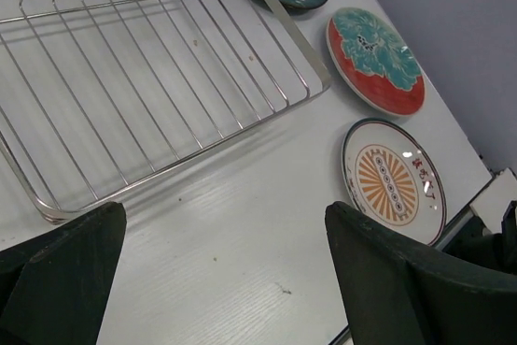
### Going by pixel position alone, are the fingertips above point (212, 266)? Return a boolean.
true

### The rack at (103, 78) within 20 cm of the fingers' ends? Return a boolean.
false

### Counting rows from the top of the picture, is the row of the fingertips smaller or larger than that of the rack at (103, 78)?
larger

